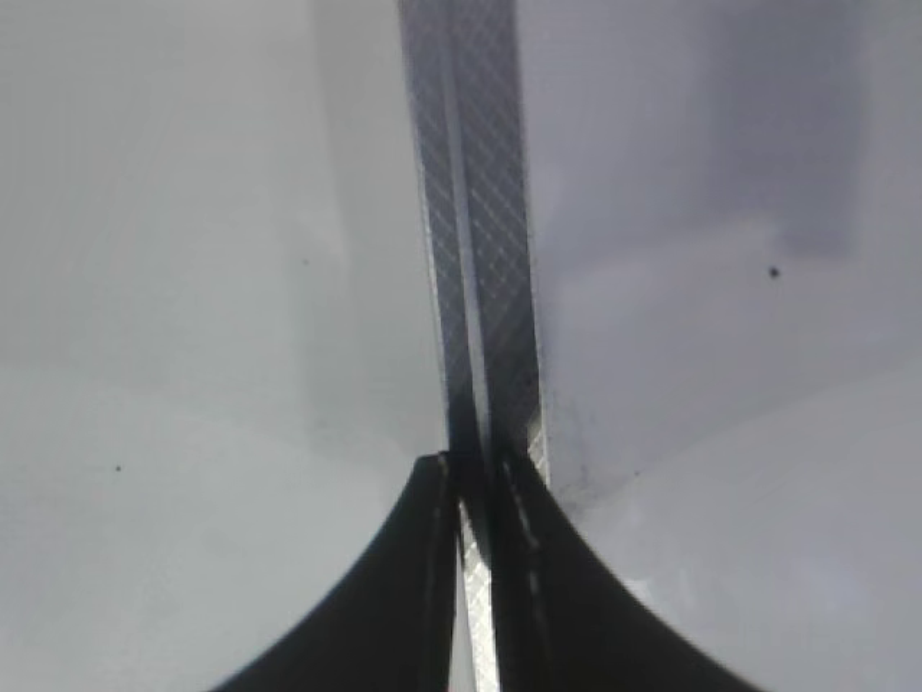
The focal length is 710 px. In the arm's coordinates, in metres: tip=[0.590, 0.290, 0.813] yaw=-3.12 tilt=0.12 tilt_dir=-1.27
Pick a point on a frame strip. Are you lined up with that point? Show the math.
Frame strip: pixel (483, 216)
Going straight down, the gripper lands at: (479, 469)
Gap right in the picture: about 0.000 m
Gap up in the picture: about 0.051 m
Picture right, in the arm's axes = (cos(yaw), sin(yaw)) = (cos(-3.12), sin(-3.12)) = (-1.000, -0.022)
Picture up, in the arm's axes = (-sin(yaw), cos(yaw)) = (0.022, -1.000)
Move = gap right * picture right + gap up * picture up = 0.000 * (-1.000, -0.022) + 0.051 * (0.022, -1.000) = (0.001, -0.051) m
New position = tip + move = (0.590, 0.290) + (0.001, -0.051) = (0.591, 0.239) m
Length of the move = sqrt(0.001^2 + (-0.051)^2) = 0.051 m
Lined up (within 0.02 m)? 0.051 >= 0.02, so no
